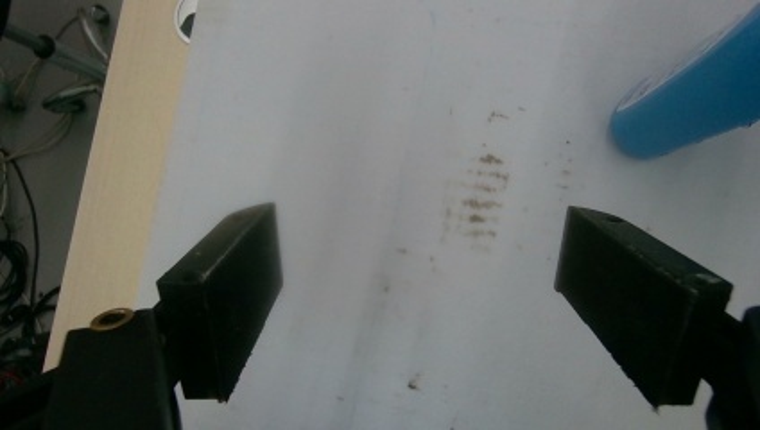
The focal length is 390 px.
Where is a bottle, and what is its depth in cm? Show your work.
Location: (690, 97)
Opposite edges: (681, 63), (727, 130)
Size in pixels = √((727 - 681)² + (130 - 63)²) = 81 px
Actual size ≈ 4.0 cm
Distance from the camera = focal length · actual size / size in pixels = 390 · 4.0 / 81 = 19.3 cm
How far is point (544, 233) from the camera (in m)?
0.283
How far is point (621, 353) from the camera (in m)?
0.082
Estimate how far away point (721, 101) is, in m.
0.177
